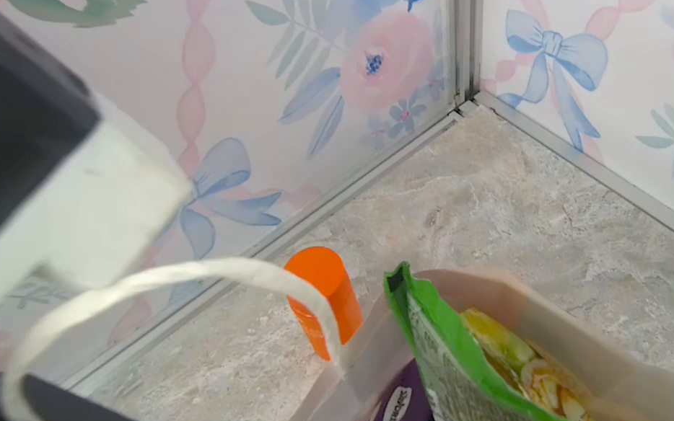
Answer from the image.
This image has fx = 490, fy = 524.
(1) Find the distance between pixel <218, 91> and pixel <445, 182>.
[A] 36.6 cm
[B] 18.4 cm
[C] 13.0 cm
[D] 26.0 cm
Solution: D
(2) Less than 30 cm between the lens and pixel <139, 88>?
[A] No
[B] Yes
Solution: A
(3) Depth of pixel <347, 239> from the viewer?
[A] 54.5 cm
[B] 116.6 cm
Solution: A
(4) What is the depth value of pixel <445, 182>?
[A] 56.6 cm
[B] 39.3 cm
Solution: A
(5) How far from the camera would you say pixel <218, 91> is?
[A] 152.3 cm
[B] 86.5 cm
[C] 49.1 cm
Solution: C
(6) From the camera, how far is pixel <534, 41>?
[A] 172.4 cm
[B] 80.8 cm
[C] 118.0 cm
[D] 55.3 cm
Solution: D
